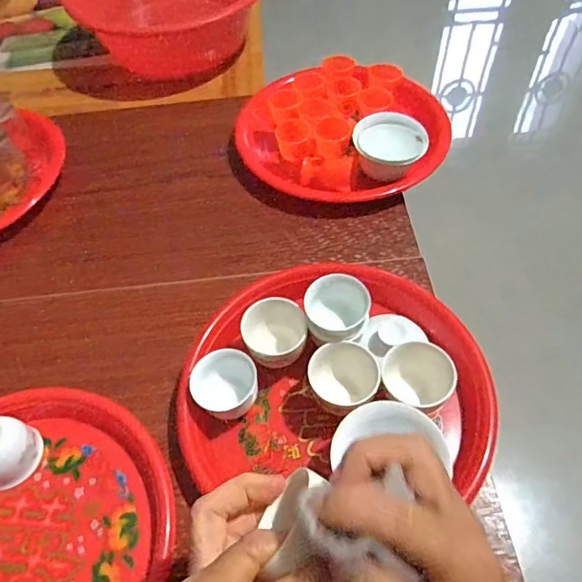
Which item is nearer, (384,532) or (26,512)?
(384,532)

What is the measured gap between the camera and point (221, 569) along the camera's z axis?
227mm

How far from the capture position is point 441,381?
1.302 ft

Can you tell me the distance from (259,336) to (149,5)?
2.160 ft

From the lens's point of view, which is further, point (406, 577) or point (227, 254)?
point (227, 254)

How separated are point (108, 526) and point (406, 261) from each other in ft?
1.179

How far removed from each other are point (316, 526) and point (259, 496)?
73mm

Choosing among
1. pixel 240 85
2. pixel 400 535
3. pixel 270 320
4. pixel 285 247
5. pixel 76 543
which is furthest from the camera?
pixel 240 85

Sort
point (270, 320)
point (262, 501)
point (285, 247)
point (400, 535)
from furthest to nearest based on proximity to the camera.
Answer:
point (285, 247), point (270, 320), point (262, 501), point (400, 535)

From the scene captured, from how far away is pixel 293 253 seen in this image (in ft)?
1.690

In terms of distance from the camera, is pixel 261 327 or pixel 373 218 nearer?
pixel 261 327

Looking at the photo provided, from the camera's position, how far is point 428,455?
0.763 ft

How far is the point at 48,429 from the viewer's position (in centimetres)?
42.4

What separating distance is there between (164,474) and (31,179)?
1.348 feet

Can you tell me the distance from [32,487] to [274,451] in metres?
0.199

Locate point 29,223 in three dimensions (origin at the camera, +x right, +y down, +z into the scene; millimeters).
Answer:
(-307, -79, 575)

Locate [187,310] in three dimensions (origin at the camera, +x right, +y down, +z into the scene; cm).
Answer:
(-10.3, 1.9, 48.8)

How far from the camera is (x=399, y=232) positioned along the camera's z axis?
52.7 centimetres

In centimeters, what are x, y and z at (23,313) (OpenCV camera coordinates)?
(-27.8, 2.3, 50.8)

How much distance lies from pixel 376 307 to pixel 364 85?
0.303 metres

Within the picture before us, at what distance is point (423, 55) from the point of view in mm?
2008

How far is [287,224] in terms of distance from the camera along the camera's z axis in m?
0.544

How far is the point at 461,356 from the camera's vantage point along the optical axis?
0.421 metres
